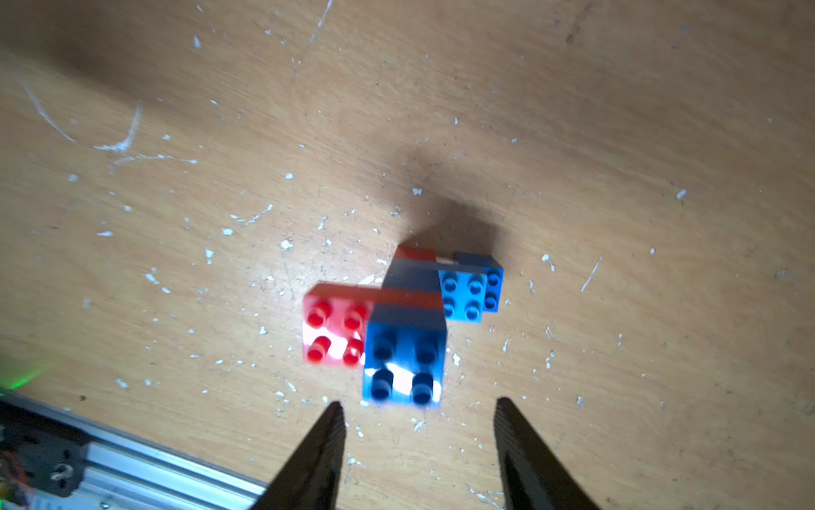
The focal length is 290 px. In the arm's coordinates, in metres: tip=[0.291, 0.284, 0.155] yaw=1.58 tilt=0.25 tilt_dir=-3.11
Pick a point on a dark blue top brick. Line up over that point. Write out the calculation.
Dark blue top brick: at (404, 362)
Where the gripper would land: (413, 392)
Gap right in the image ≈ -0.003 m
Gap up in the image ≈ 0.009 m
Image right, in the arm's axes = (cos(yaw), sin(yaw)) = (cos(1.58), sin(1.58)) = (-0.009, 1.000)
Image up, in the arm's axes = (-sin(yaw), cos(yaw)) = (-1.000, -0.009)
Move = gap right × image right + gap up × image up = -0.003 × (-0.009, 1.000) + 0.009 × (-1.000, -0.009) = (-0.009, -0.003) m
Goal = tip + move = (0.291, 0.284) + (-0.009, -0.003) = (0.282, 0.281) m
Distance to move = √((-0.009)² + (-0.003)²) = 0.009 m
Lined up before the move (within 0.02 m)? 0.009 < 0.02, so yes
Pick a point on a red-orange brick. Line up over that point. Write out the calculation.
Red-orange brick: at (335, 326)
Where the gripper would land: (413, 392)
Gap right in the image ≈ -0.035 m
Gap up in the image ≈ 0.013 m
Image right, in the arm's axes = (cos(yaw), sin(yaw)) = (cos(1.58), sin(1.58)) = (-0.009, 1.000)
Image up, in the arm's axes = (-sin(yaw), cos(yaw)) = (-1.000, -0.009)
Move = gap right × image right + gap up × image up = -0.035 × (-0.009, 1.000) + 0.013 × (-1.000, -0.009) = (-0.013, -0.035) m
Goal = tip + move = (0.291, 0.284) + (-0.013, -0.035) = (0.278, 0.249) m
Distance to move = √((-0.013)² + (-0.035)²) = 0.037 m
Lined up before the move (within 0.02 m)? 0.037 ≥ 0.02, so no
